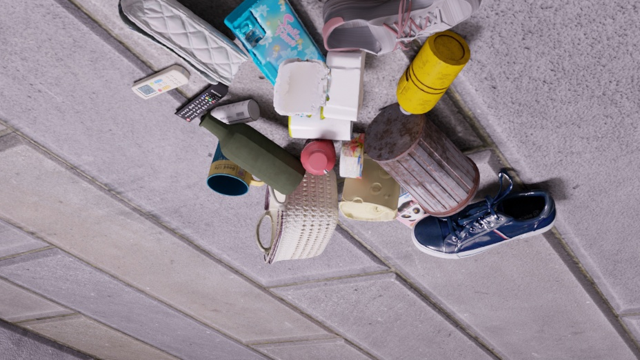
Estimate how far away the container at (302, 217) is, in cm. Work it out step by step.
Edge pixels: (306, 172), (306, 258)
Physical size parallel to the image plane ≈ 17.7 cm
Apparent size = 258 − 172 = 86 px
Focal length ≈ 630 px
Depth = focal length × physical size ÷ apparent size = 630 × 17.7 ÷ 86 = 129.7 cm
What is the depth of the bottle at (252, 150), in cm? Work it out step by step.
Edge pixels: (202, 117), (300, 184)
Physical size parallel to the image plane ≈ 21.4 cm
Apparent size = √((300 − 202)² + (184 − 117)²) = 119 px
Depth = focal length × physical size ÷ apparent size = 630 × 21.4 ÷ 119 = 113.3 cm
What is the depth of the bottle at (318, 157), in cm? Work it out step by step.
Edge pixels: (300, 157), (336, 157)
Physical size parallel to the image plane ≈ 6.4 cm
Apparent size = 336 − 300 = 36 px
Depth = focal length × physical size ÷ apparent size = 630 × 6.4 ÷ 36 = 112.0 cm
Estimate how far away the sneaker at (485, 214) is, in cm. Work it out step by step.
Edge pixels: (412, 239), (551, 195)
Physical size parallel to the image plane ≈ 29.0 cm
Apparent size = √((551 − 412)² + (239 − 195)²) = 146 px
Depth = focal length × physical size ÷ apparent size = 630 × 29.0 ÷ 146 = 125.1 cm
